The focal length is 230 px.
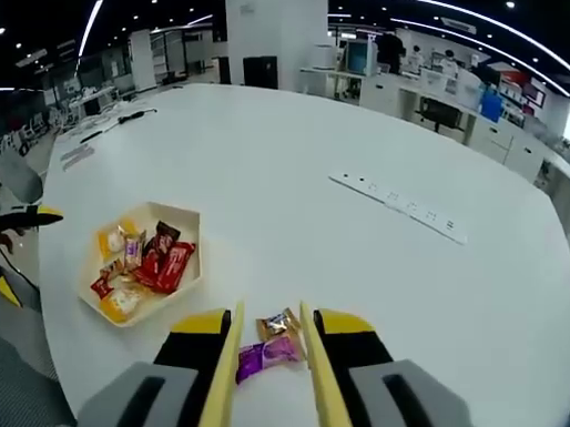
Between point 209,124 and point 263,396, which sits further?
point 209,124

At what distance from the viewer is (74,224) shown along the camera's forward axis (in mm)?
339

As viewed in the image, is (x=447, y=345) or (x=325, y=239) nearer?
(x=447, y=345)

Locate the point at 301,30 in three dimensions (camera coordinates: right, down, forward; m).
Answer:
(0.236, -2.337, 2.317)

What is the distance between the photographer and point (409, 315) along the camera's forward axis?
0.236 m

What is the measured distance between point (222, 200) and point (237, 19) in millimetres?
3276

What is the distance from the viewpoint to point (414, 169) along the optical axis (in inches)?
19.94

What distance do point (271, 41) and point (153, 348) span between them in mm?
3085

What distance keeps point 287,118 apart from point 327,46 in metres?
2.104

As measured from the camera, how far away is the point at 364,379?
5.6 centimetres

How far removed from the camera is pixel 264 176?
0.462 meters

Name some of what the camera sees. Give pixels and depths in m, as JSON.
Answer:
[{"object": "flush power strip", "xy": [397, 207], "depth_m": 0.392}, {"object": "tray", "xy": [189, 230], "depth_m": 0.329}, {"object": "purple candy", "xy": [264, 356], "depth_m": 0.192}]

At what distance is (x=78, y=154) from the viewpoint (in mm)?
622

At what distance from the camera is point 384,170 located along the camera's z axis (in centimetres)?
49.3

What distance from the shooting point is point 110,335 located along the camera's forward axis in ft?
0.648

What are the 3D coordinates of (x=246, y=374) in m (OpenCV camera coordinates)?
(-0.034, 0.152, 0.181)

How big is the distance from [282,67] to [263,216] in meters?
2.759

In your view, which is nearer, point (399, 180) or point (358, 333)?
point (358, 333)
